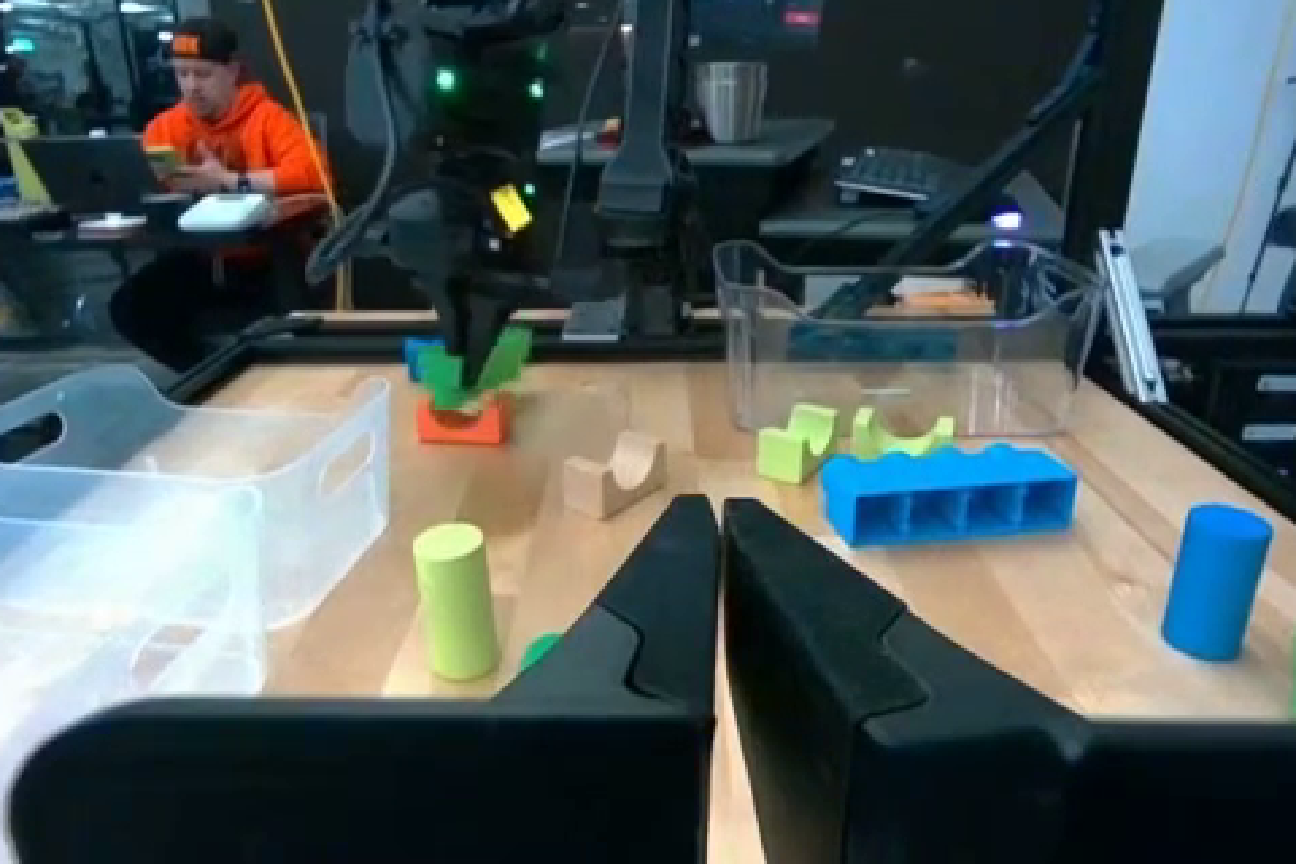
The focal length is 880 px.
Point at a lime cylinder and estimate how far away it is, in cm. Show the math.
Location: (454, 584)
Edge pixels: (446, 524), (466, 679)
Size in pixels = sqrt((466 - 446)**2 + (679 - 524)**2) = 156 px
Physical size ~ 6.7 cm
Distance = focal length * physical size / size in pixels = 880 * 6.7 / 156 = 37.8 cm
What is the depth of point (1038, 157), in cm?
73.5
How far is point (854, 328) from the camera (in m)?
0.580
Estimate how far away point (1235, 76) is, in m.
2.884
